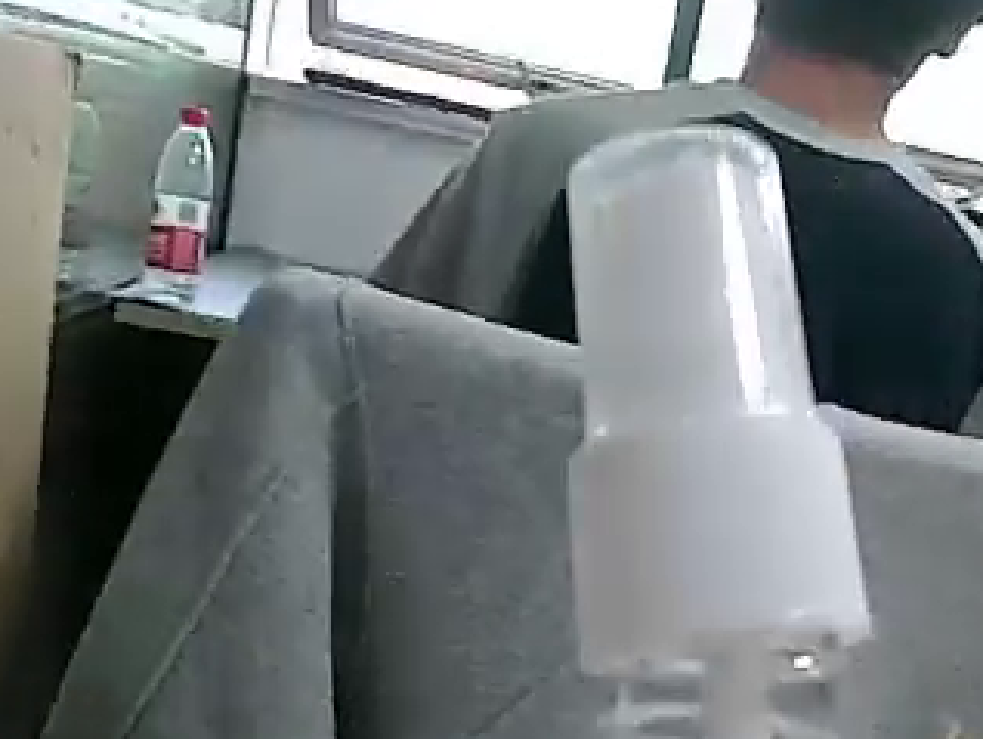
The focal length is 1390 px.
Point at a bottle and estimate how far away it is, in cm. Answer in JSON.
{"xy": [183, 177], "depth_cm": 149.9}
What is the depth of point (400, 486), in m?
0.53
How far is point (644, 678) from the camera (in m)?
0.11
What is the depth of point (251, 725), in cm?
53.0
